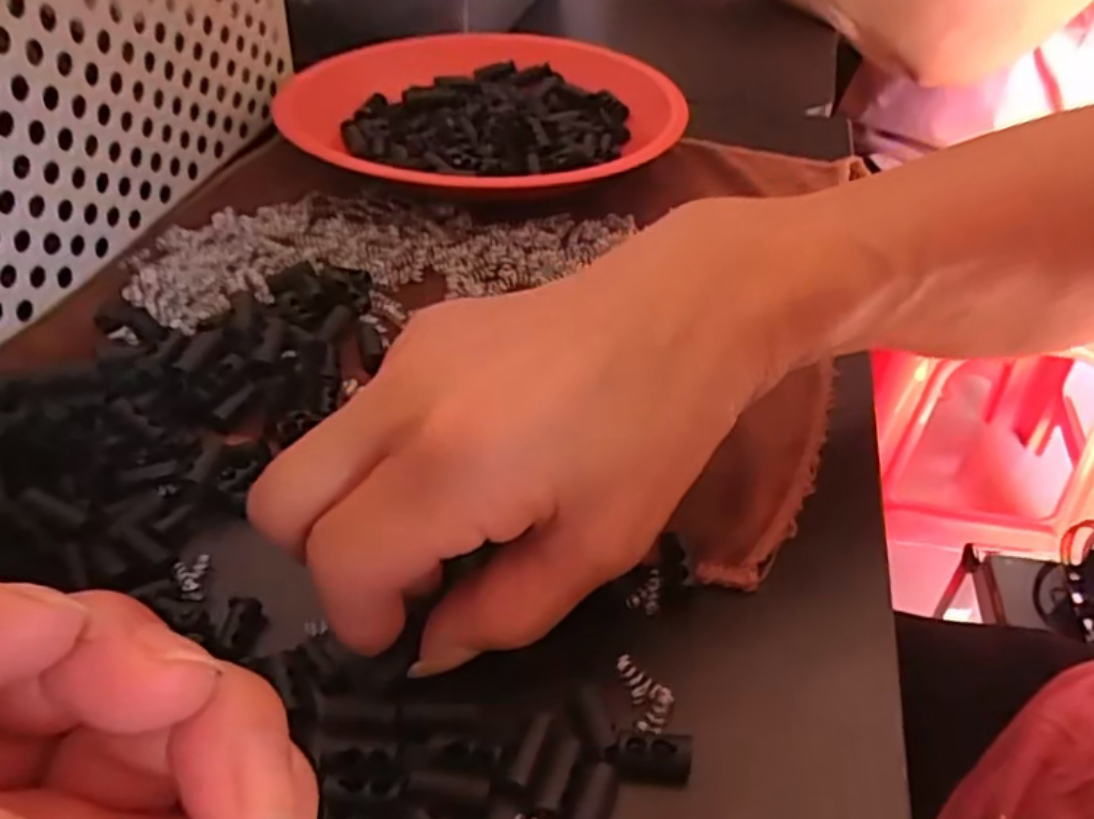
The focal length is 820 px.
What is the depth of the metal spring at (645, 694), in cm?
21.3
